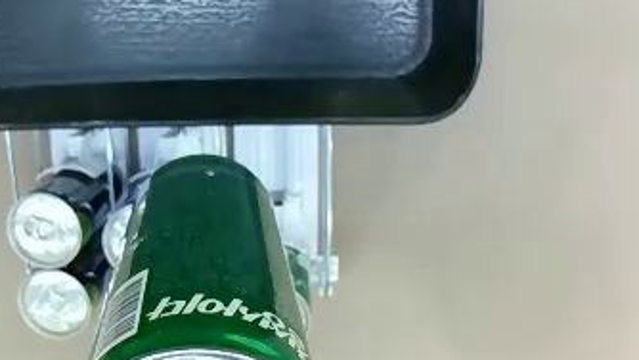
the can seen at (52, 223) range from camera - 17.3 in
the can seen at (52, 223) - width - 1.8 in
